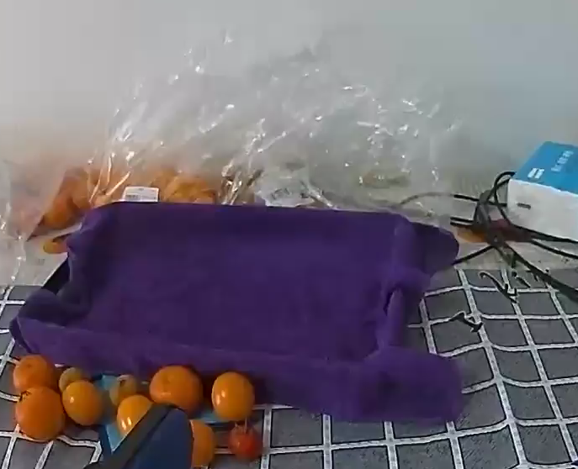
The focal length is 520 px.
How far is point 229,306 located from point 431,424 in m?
0.207

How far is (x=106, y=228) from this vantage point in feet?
1.793

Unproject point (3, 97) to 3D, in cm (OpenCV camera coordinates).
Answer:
(-42.9, -19.8, 66.1)

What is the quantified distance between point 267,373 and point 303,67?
0.380m

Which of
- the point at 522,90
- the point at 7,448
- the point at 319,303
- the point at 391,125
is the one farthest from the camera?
the point at 522,90

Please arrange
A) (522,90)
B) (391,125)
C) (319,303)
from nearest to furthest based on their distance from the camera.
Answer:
(319,303) < (391,125) < (522,90)

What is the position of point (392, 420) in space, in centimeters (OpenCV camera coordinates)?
(6.8, 12.9, 33.7)

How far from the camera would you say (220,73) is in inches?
24.58

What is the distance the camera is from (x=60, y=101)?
65.8 centimetres

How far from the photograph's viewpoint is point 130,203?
0.567 m

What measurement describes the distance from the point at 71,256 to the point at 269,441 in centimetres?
27.5

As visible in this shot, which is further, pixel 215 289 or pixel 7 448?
pixel 215 289

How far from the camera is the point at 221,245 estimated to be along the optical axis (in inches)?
21.23

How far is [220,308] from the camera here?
0.456m

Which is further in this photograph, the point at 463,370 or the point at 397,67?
the point at 397,67

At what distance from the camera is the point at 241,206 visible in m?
0.538

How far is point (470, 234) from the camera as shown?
1.732ft

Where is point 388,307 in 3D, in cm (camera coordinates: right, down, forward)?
(7.8, 5.8, 40.3)

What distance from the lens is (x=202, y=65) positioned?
623 mm

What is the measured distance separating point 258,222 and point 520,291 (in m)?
0.267

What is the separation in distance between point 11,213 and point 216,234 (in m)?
0.259

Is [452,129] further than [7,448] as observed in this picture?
Yes

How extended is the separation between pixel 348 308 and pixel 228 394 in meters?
0.141
